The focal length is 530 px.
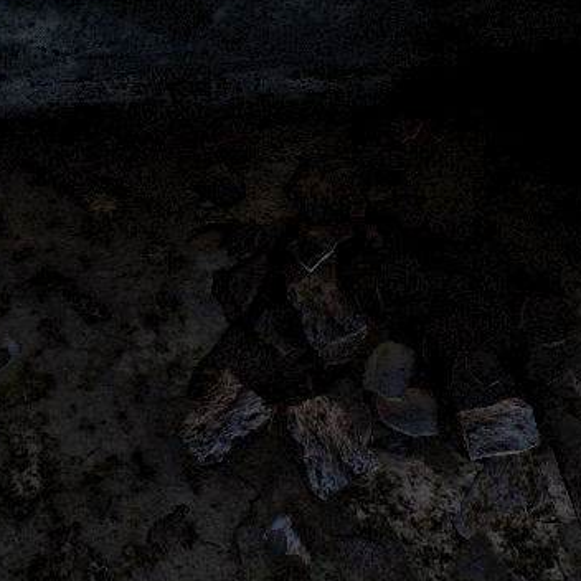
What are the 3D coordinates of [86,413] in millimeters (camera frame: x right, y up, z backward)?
(-932, -539, -2424)

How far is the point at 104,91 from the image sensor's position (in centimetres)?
296

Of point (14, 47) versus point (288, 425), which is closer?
point (288, 425)

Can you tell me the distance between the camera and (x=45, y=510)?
7.32ft

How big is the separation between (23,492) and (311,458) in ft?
3.95

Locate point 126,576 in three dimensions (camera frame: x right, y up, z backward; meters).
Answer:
(-0.63, -1.06, -2.13)

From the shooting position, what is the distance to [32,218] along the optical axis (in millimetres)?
2978

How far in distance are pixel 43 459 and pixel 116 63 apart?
2076 millimetres

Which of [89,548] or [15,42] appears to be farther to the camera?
[15,42]

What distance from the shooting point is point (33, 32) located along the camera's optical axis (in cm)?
258

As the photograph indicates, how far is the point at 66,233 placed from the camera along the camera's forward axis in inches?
115

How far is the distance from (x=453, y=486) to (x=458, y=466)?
0.08 m

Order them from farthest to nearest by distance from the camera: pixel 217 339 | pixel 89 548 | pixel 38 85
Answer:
pixel 38 85, pixel 217 339, pixel 89 548

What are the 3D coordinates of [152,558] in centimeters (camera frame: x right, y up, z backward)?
(-54, -100, -216)

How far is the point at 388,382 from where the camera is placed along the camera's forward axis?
92.6 inches

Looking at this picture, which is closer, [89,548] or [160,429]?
[89,548]

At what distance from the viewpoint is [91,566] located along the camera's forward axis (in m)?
2.14

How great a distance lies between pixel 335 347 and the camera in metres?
2.57

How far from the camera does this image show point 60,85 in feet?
9.47

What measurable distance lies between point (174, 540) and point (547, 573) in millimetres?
1367

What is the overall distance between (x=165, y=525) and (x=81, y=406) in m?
0.65

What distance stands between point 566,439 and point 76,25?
3.01 metres

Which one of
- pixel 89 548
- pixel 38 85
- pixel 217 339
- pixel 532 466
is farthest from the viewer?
pixel 38 85
